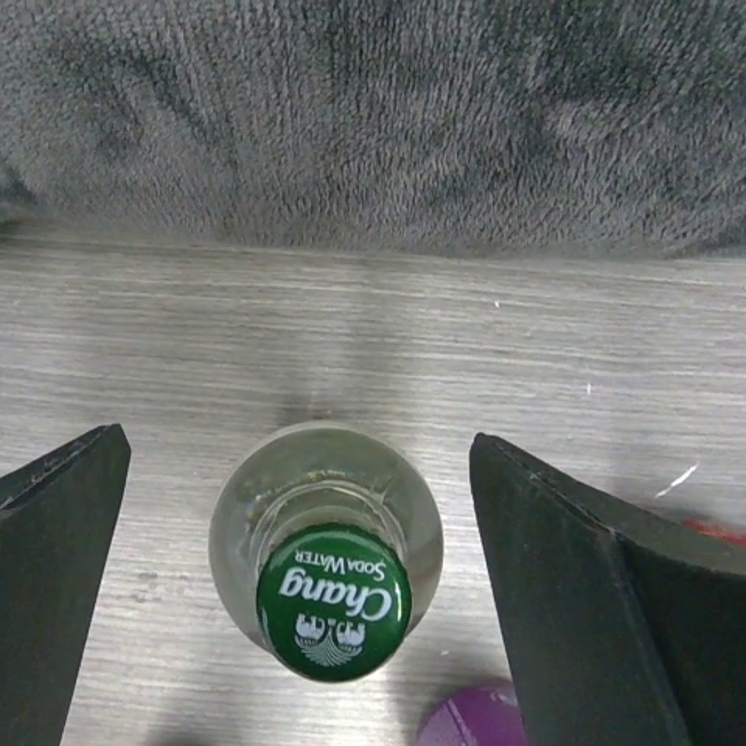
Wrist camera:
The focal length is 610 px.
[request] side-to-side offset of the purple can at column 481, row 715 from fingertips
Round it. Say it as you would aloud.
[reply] seven centimetres right
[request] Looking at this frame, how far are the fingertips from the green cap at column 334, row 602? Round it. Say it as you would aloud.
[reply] six centimetres
